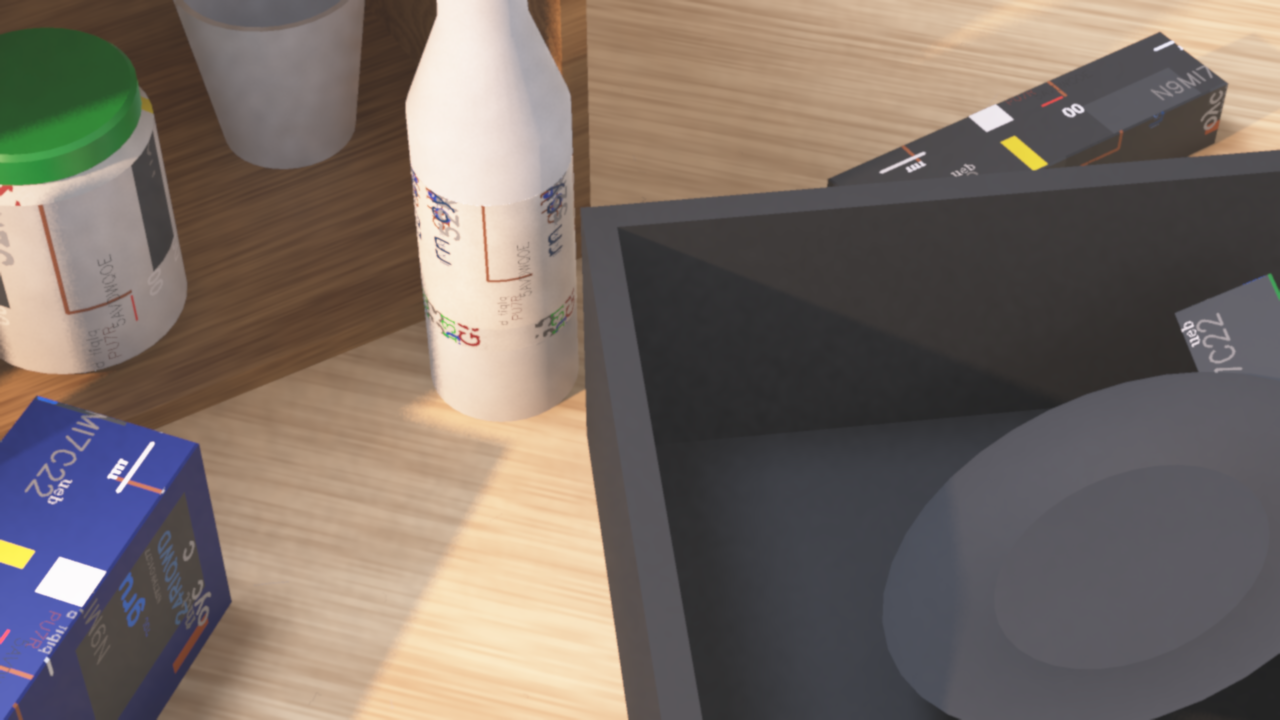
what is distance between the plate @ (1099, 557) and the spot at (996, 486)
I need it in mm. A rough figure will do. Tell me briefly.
It's about 56 mm.

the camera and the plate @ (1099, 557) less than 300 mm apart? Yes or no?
No.

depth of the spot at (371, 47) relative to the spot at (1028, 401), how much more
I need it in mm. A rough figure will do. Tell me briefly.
by 153 mm

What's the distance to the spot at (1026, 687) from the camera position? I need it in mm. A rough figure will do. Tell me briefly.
723 mm from the camera.

